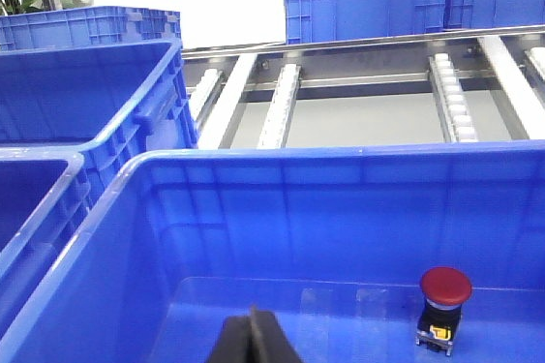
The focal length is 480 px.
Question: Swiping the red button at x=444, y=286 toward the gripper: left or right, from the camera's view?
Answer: left

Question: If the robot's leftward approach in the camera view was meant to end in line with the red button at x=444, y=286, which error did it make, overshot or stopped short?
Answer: overshot

